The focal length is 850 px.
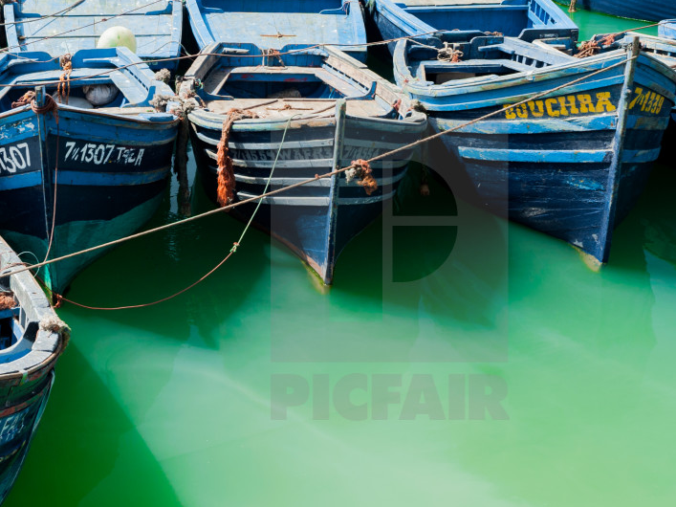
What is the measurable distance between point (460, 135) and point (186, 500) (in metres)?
4.58

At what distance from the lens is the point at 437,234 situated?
30.1 ft

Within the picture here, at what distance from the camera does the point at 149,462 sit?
643 cm

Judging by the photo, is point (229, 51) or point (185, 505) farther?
point (229, 51)

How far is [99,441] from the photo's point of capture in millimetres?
6572

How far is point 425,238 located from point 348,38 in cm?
341

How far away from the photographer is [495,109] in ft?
27.1

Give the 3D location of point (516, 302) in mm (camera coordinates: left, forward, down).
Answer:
(-1723, 8151, 474)

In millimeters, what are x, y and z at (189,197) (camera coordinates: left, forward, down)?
(1593, 9302, -607)

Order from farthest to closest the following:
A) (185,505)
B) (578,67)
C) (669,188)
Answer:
(669,188) > (578,67) > (185,505)

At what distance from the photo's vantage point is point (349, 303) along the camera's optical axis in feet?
26.7

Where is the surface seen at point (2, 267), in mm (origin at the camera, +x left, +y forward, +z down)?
(2312, 6055, 92)

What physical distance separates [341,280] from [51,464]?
317 centimetres

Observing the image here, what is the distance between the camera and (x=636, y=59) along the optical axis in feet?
24.0

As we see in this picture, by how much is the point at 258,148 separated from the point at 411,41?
327 centimetres

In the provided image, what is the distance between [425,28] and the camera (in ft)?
35.1

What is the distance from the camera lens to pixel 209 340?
25.2ft

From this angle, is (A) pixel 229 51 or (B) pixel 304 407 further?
(A) pixel 229 51

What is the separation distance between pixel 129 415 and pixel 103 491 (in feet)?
2.52

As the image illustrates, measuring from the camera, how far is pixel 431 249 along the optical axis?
29.3 feet

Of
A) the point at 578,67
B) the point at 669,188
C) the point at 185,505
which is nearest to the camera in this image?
the point at 185,505

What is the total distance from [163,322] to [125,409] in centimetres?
114
